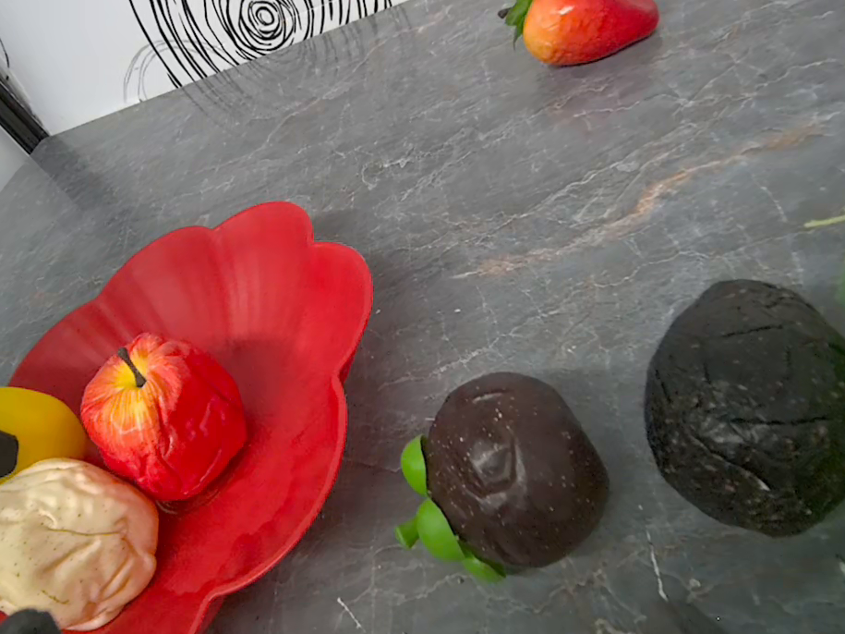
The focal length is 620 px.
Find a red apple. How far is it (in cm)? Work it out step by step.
Position in the image: (162, 413)
Edge pixels: (109, 361), (220, 472)
Span in pixels = √((220 - 109)² + (472 - 361)²) = 157 px
Real span ≈ 7.2 cm
Depth = focal length × real span / span in pixels = 620 × 7.2 / 157 = 28.4 cm
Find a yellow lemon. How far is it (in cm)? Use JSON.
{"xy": [28, 413], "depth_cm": 31.4}
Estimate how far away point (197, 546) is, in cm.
29.2
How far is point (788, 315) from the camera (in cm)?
18.5
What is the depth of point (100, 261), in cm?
54.5
